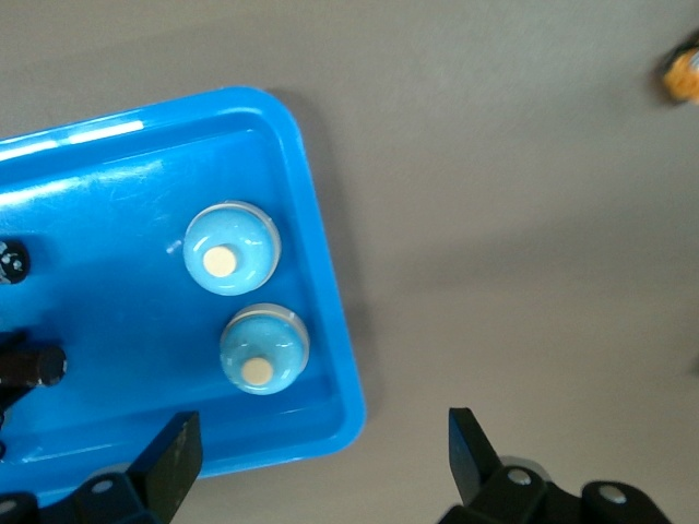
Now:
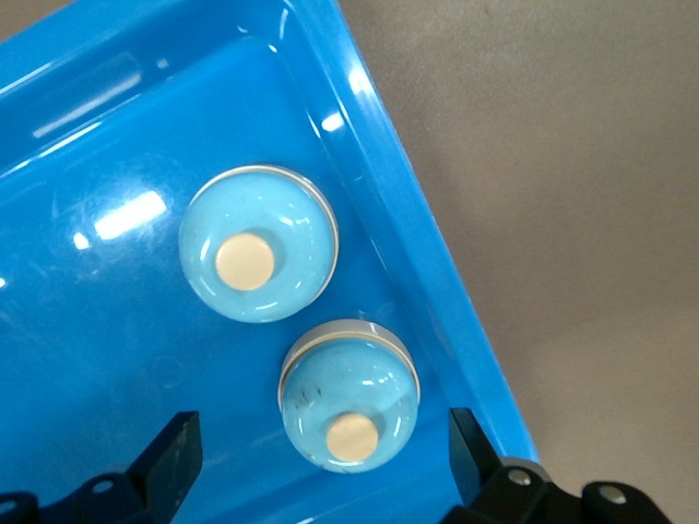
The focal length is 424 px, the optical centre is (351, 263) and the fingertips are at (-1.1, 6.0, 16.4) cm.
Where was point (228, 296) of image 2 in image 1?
[206, 276]
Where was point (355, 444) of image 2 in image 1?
[257, 376]
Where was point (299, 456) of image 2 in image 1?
[225, 376]
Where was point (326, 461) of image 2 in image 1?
[238, 382]
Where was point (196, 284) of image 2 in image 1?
[189, 265]
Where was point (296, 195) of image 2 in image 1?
[257, 228]
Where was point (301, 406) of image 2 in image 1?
[232, 348]
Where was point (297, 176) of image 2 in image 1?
[262, 214]
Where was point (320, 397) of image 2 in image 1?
[244, 345]
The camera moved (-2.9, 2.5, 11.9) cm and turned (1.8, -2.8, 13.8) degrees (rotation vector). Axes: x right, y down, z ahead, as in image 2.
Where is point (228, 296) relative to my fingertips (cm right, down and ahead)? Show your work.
In image 1: (206, 276)
Lens distortion: small
With the camera's turn undone = (206, 276) rotated by (-1.8, 2.8, -13.8) degrees = (237, 320)
Disparity in y = 320 - 296 = 24 px
Pixels from centre = 320 - 263 = 57 px
Depth = (focal length · move down - pixels from centre · move ahead) / disparity = (424 · 2.5 - 57 · 11.9) / 24 = (1060 - 678.3) / 24 = 381.7 / 24 = 15.9 cm
Right of the camera = (x - centre x) · depth / focal length = (228 - 351) · 15.9 / 424 = -4.6 cm
Down from the camera = (y - centre y) · depth / focal length = (296 - 263) · 15.9 / 424 = 1.2 cm
Offset = (right, down, depth) - fingertips = (-4.6, 1.2, 15.9) - (-1.1, 6.0, 16.4) = (-3.5, -4.8, -0.5) cm
Between the fingers? no
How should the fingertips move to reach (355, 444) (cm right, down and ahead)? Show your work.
In image 1: (257, 376)
Lens distortion: small
With the camera's turn undone = (257, 376) rotated by (-1.8, 2.8, -13.8) degrees = (309, 406)
Disparity in x = 309 - 355 = -46 px
Pixels from centre = 309 - 351 = -42 px
Depth = (focal length · move right - pixels from centre · move ahead) / disparity = (424 · (-2.9) - (-42) · 11.9) / (-46) = (-1229.6 - (-499.8)) / (-46) = -729.8 / (-46) = 15.9 cm
Right of the camera = (x - centre x) · depth / focal length = (355 - 351) · 15.9 / 424 = 0.1 cm
Down from the camera = (y - centre y) · depth / focal length = (444 - 263) · 15.9 / 424 = 6.8 cm
Offset = (right, down, depth) - fingertips = (0.1, 6.8, 15.9) - (-1.1, 6.0, 16.4) = (1.2, 0.8, -0.5) cm
Between the fingers? yes
